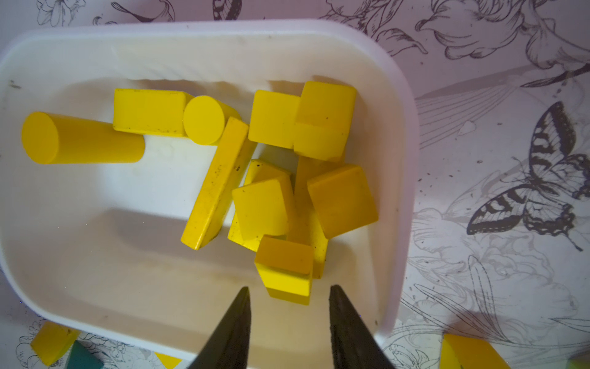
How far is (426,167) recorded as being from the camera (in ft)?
0.477

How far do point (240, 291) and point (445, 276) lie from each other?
14.8 centimetres

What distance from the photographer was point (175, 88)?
16.1cm

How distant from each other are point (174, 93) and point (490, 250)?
23.9 cm

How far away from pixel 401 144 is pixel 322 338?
0.104 m

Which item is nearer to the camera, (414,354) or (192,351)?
(192,351)

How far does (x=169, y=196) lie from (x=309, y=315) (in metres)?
0.144

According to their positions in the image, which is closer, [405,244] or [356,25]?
[405,244]

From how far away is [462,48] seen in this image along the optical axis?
0.444ft

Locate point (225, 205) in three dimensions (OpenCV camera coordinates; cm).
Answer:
(-4.9, 1.7, 15.7)

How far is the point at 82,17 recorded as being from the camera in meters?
0.184

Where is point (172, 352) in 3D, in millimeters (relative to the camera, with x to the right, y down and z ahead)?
(-64, 88, 115)

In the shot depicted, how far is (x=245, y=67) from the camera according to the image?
0.125 meters

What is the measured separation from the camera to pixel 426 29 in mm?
138

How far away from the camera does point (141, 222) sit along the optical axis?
18.9 cm

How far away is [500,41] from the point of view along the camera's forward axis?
13.1 cm

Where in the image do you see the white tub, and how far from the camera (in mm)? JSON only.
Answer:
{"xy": [406, 160], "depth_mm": 87}

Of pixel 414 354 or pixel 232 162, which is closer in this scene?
pixel 232 162
